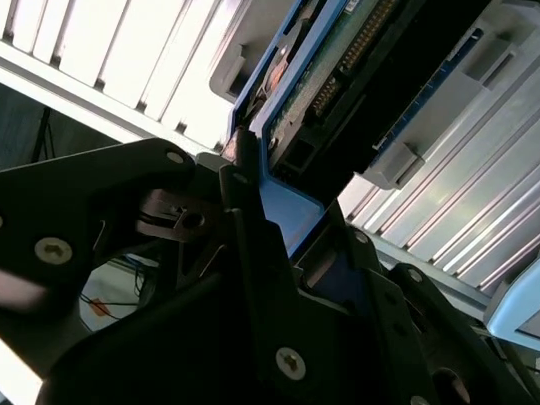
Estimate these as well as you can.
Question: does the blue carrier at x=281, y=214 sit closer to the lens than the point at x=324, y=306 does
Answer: no

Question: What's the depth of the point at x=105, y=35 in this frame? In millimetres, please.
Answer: 320 mm

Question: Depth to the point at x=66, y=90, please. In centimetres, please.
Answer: 34.5 cm

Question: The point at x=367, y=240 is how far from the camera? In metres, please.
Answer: 0.129 m

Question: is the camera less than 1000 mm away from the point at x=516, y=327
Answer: yes

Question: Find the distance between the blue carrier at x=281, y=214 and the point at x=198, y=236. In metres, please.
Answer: 0.035 m

